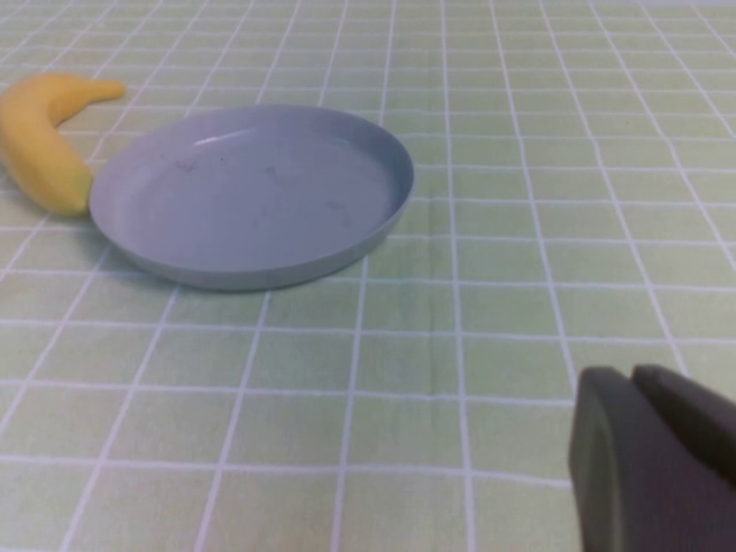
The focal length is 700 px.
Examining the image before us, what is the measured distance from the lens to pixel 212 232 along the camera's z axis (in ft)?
1.311

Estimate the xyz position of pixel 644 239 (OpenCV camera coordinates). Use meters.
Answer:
(0.157, -0.029, 0.395)

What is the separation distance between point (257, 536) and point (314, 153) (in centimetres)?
27.5

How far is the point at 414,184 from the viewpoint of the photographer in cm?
41.6

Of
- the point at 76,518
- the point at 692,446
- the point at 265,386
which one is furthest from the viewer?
the point at 265,386

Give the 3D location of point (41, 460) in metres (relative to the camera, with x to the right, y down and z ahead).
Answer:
(-0.132, 0.069, 0.288)

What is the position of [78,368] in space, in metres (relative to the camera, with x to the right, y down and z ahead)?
(-0.133, 0.036, 0.325)

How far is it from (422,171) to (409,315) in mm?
140

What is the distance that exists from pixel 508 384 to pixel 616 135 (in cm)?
25.6

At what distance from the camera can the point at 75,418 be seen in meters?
0.303

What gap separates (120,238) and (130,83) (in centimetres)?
23.5

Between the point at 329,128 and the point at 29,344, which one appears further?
the point at 329,128

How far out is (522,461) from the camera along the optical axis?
284mm

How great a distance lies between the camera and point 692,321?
0.344 m

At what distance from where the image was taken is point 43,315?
351 mm

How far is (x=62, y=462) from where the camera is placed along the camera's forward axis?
28.6cm

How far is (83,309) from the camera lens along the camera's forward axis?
354 millimetres

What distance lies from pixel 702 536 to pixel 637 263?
33.4 cm

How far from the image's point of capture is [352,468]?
0.926 ft

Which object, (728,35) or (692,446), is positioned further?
(728,35)

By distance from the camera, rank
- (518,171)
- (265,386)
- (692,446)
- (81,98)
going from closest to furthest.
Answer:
(692,446) < (265,386) < (518,171) < (81,98)

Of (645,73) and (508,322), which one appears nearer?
(508,322)

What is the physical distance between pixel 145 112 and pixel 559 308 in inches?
13.76
